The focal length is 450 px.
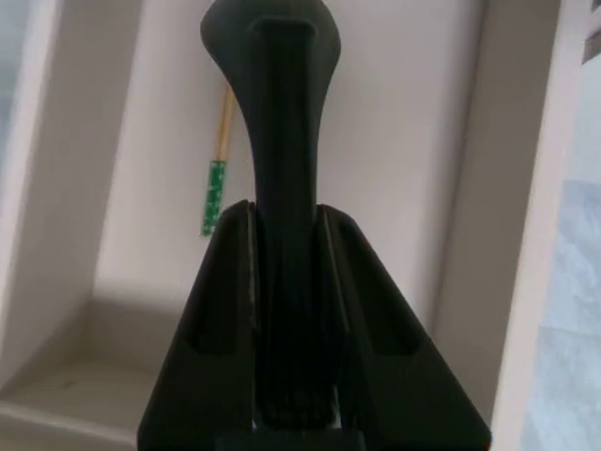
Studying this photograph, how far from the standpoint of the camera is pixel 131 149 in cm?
42.4

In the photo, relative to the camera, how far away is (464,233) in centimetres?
42.4

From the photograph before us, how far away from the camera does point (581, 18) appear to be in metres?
0.308

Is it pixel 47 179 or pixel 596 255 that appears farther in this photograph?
pixel 596 255

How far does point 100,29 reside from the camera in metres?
0.350

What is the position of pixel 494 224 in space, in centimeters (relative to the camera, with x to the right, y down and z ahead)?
(15.1, -0.1, 36.9)

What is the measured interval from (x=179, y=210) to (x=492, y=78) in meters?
0.312

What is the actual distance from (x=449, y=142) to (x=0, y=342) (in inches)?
16.86

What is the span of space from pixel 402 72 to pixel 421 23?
0.173 feet

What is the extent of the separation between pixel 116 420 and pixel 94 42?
0.295m

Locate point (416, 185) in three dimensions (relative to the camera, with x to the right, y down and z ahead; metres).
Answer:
(0.115, -0.040, 0.463)

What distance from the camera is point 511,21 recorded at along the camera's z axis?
0.390 m

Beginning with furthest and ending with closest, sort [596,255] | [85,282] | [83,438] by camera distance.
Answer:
1. [596,255]
2. [85,282]
3. [83,438]

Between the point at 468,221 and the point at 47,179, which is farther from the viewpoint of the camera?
the point at 468,221

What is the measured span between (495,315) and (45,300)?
1.126ft

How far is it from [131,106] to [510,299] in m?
0.365

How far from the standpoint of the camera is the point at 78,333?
1.308ft

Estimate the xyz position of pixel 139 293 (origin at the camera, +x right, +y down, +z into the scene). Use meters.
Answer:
(-0.160, 0.068, 0.429)

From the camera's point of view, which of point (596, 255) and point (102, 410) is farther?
point (596, 255)

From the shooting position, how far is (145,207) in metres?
0.429

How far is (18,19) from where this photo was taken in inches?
15.27

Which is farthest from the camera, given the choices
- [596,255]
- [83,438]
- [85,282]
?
[596,255]

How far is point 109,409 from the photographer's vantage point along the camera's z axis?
1.079 ft
